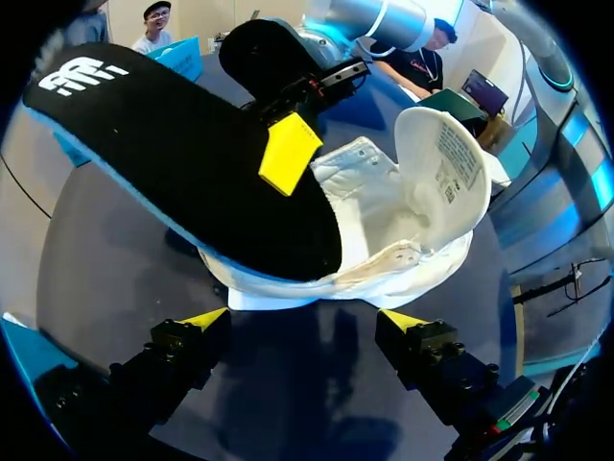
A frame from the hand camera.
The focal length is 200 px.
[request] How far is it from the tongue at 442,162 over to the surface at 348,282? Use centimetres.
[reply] 9.0 cm
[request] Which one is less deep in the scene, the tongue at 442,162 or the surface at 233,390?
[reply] the tongue at 442,162
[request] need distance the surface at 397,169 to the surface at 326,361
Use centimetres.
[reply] 18.0 cm
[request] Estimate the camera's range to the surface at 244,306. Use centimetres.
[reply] 17.8 cm
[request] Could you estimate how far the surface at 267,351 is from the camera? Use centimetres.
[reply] 16.5 cm
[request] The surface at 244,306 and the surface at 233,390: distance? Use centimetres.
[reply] 8.8 cm
